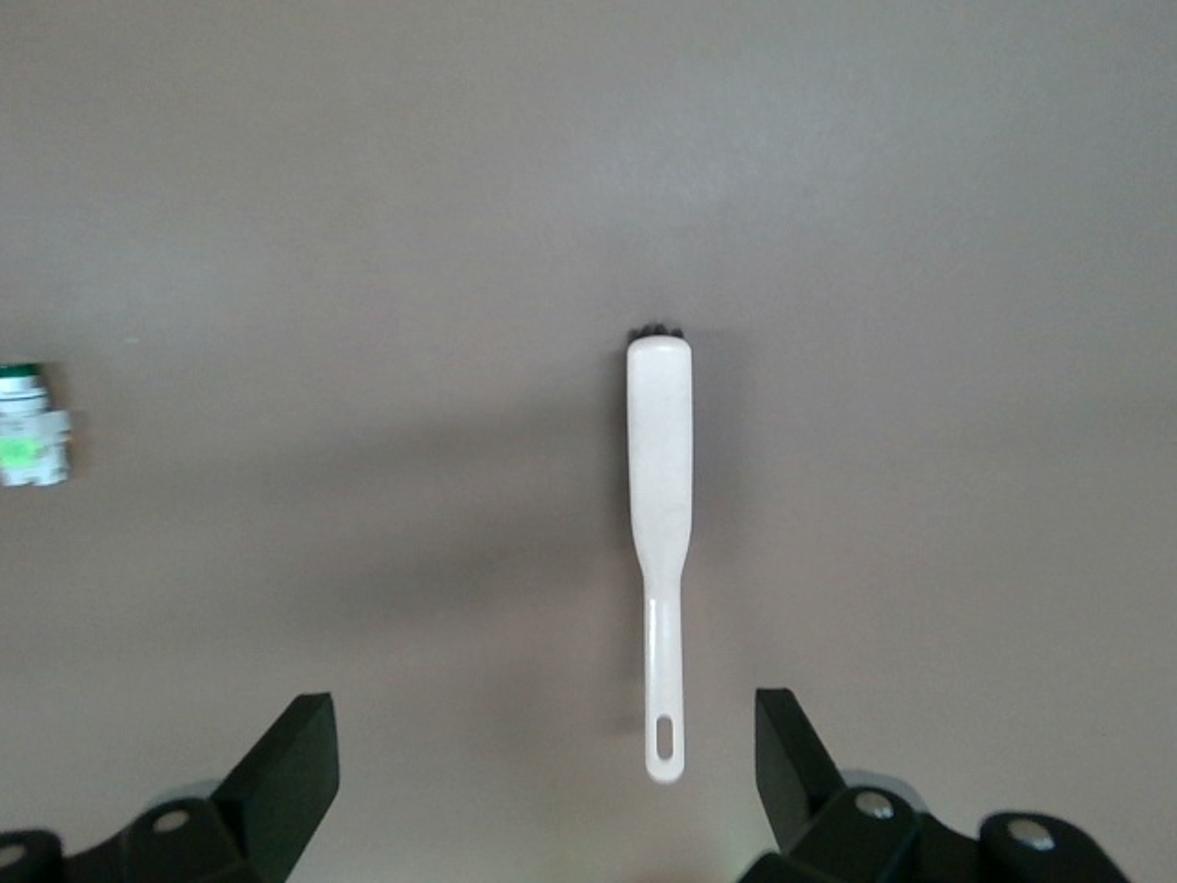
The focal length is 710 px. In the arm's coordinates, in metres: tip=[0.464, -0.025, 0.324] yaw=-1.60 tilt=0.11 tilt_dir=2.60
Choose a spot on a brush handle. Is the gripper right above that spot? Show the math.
Brush handle: at (659, 418)
Where the gripper would land: (598, 432)
Gap right in the image ~ 0.039 m
Gap up in the image ~ 0.017 m
Image right, in the arm's axes = (cos(yaw), sin(yaw)) = (cos(-1.60), sin(-1.60)) = (-0.029, -1.000)
Image up, in the arm's axes = (-sin(yaw), cos(yaw)) = (1.000, -0.029)
Move = gap right * image right + gap up * image up = 0.039 * (-0.029, -1.000) + 0.017 * (1.000, -0.029) = (0.016, -0.039) m
Target = tip + move = (0.464, -0.025) + (0.016, -0.039) = (0.480, -0.064) m
Distance to move = sqrt(0.016**2 + (-0.039)**2) = 0.042 m
Lined up (within 0.02 m)? 0.042 >= 0.02, so no
